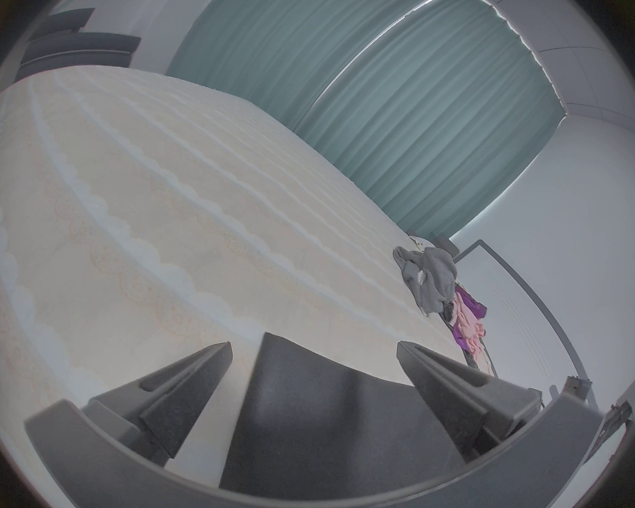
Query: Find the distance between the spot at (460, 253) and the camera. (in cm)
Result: about 129.5 centimetres
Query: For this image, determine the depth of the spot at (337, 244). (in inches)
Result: about 10.9 inches
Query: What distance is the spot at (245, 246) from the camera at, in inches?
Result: about 5.8 inches
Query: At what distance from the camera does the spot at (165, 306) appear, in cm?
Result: about 7.8 centimetres
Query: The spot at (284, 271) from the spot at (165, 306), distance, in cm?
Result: about 10.0 centimetres
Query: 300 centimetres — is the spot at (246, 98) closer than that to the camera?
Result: yes
